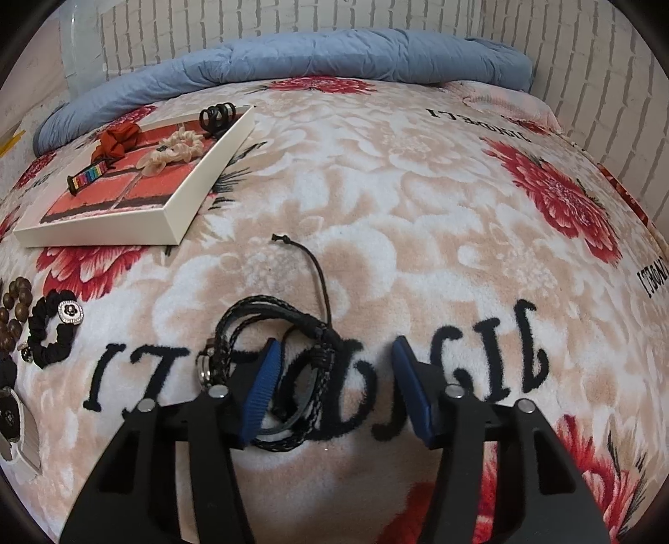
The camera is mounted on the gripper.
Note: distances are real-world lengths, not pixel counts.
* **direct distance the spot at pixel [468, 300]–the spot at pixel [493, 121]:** 0.577 m.
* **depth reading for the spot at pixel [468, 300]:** 0.140 m.
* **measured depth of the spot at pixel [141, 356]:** 0.109 m.
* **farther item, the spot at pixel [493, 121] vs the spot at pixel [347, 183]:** The spot at pixel [493, 121].
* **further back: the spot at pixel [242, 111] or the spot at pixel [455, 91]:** The spot at pixel [455, 91].
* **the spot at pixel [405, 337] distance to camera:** 0.118 m.
